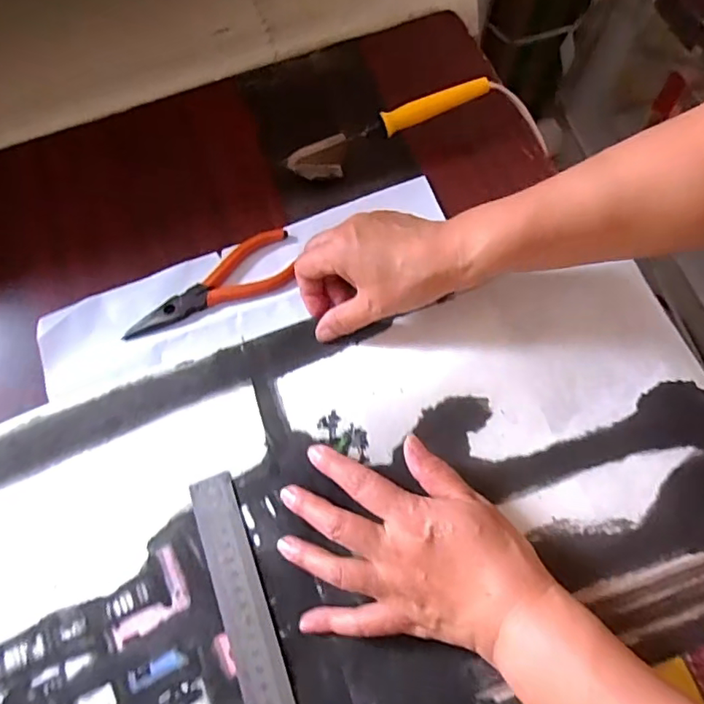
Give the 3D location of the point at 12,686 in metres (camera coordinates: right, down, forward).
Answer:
(-0.220, 0.216, 0.353)

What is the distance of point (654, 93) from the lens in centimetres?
97.7

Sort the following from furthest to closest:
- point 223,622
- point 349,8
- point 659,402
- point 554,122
point 554,122 > point 349,8 > point 659,402 > point 223,622

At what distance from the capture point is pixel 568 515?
37.0cm

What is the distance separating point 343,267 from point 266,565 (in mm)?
212

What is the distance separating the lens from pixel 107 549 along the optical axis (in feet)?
1.25

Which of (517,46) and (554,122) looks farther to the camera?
(554,122)

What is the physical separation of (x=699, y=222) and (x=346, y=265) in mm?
220

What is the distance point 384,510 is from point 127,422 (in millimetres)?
205

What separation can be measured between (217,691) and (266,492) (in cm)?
12.6

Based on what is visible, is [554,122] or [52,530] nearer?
[52,530]

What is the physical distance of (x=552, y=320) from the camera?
423 millimetres

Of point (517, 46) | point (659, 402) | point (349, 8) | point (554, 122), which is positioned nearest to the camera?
point (659, 402)

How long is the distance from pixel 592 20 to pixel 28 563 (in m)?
1.17

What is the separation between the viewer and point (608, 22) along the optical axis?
97.4 cm

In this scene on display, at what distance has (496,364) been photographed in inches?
15.80

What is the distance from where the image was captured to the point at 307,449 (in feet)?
1.25

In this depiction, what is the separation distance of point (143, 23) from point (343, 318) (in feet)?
1.32

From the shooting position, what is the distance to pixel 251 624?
0.35 m

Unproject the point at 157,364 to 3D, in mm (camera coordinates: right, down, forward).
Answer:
(-152, 9, 426)

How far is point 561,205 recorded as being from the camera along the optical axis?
34.3 cm

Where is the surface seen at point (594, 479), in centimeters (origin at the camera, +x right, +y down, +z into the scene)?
(16.8, 8.8, 37.8)

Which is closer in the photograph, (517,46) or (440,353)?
(440,353)
